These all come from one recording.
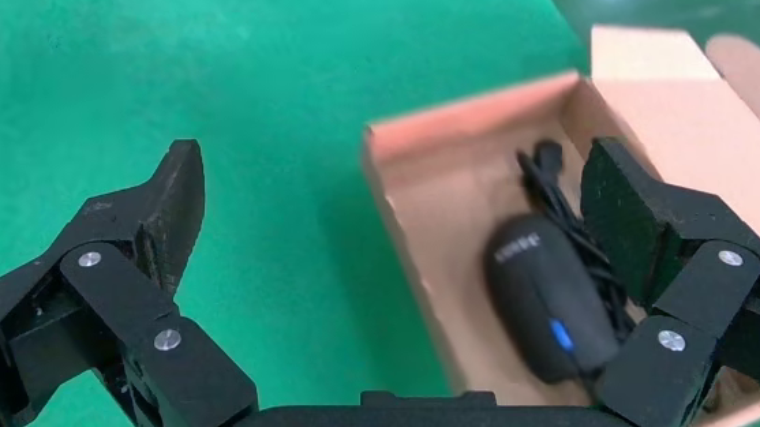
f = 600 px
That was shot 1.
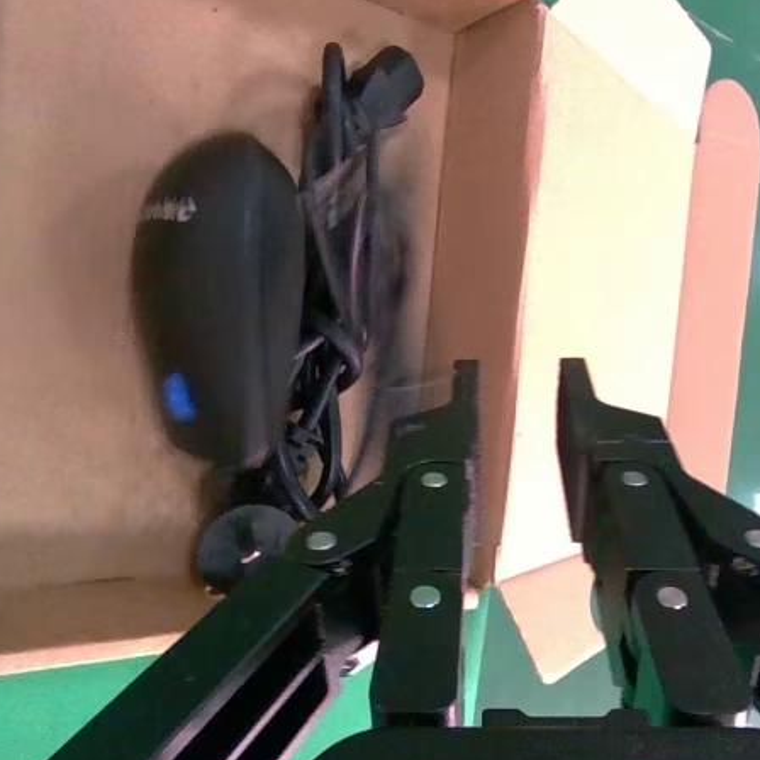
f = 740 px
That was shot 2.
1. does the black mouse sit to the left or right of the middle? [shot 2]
left
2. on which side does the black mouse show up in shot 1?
right
